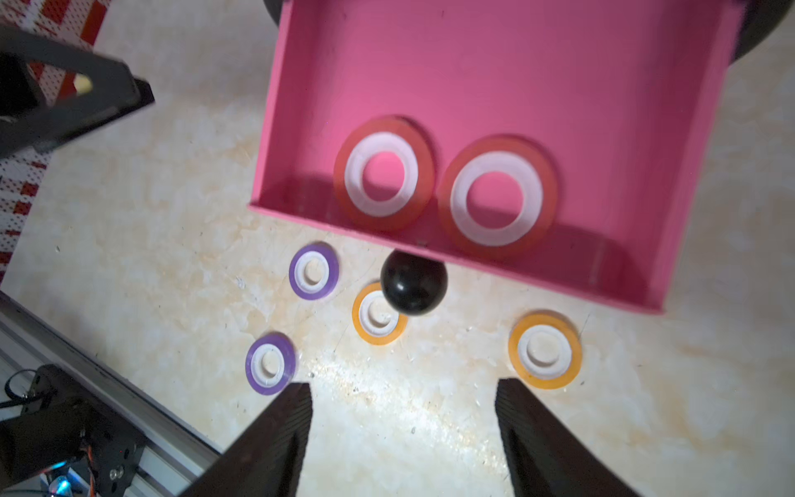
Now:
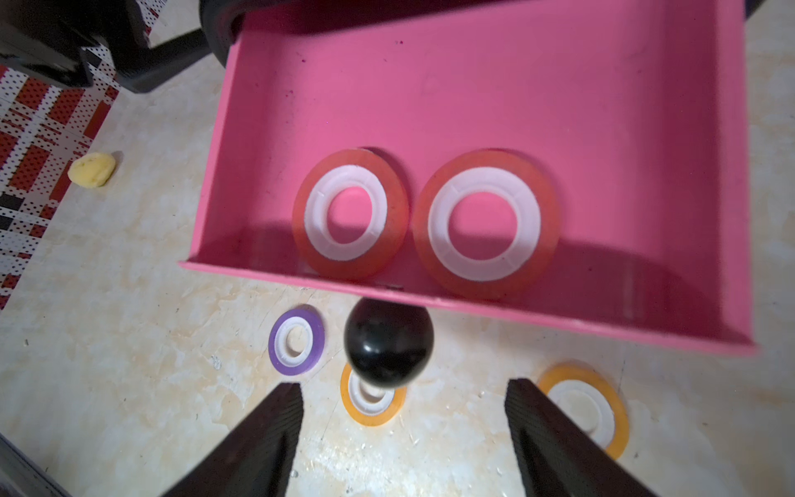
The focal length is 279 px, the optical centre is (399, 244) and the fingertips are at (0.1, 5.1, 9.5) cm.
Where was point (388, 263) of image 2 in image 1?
[413, 222]
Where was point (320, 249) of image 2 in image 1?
[357, 203]
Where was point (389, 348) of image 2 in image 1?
[415, 292]
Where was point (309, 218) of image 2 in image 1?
[348, 174]
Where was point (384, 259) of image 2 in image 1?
[411, 218]
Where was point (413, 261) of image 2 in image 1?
[434, 222]
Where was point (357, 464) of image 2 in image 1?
[363, 372]
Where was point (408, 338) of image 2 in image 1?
[429, 285]
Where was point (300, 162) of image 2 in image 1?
[340, 121]
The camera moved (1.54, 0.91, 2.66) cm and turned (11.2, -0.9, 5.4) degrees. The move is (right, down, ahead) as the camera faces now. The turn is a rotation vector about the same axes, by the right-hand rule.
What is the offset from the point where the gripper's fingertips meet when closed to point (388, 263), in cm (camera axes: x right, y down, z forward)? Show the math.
Same point in image 1: (413, 222)
Lens distortion: small
With the camera's turn undone = (413, 222) rotated by (-11.2, 0.9, -5.4) degrees = (418, 275)
Disparity in x = 418 - 388 = 30 px
Pixels from centre = 418 - 399 = 19 px
Depth = (focal length × move right - pixels from centre × move ahead) / disparity = (279 × 1.54 - 19 × 2.66) / 30 = (429.66 - 50.54) / 30 = 379.12 / 30 = 12.6 cm
Right of the camera = (x - centre x) × depth / focal length = (388 - 399) × 12.6 / 279 = -0.5 cm
Down from the camera = (y - centre y) × depth / focal length = (263 - 244) × 12.6 / 279 = 0.9 cm
From the fingertips = (right, down, depth) - fingertips = (-0.5, 0.9, 12.6) - (0.1, 5.1, 9.5) = (-0.6, -4.2, 3.1) cm
Would the fingertips close on that exact spot? no
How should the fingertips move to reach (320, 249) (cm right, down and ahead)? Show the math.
Same point in image 1: (357, 203)
Lens distortion: small
With the camera's turn undone = (357, 203) rotated by (-11.2, 0.9, -5.4) degrees = (361, 262)
Disparity in x = 361 - 320 = 41 px
Pixels from centre = 361 - 399 = -38 px
Depth = (focal length × move right - pixels from centre × move ahead) / disparity = (279 × 1.54 - (-38) × 2.66) / 41 = (429.66 - (-101.08)) / 41 = 530.74 / 41 = 12.9 cm
Right of the camera = (x - centre x) × depth / focal length = (320 - 399) × 12.9 / 279 = -3.7 cm
Down from the camera = (y - centre y) × depth / focal length = (249 - 244) × 12.9 / 279 = 0.2 cm
From the fingertips = (right, down, depth) - fingertips = (-3.7, 0.2, 12.9) - (0.1, 5.1, 9.5) = (-3.8, -4.9, 3.4) cm
Would the fingertips close on that exact spot? no
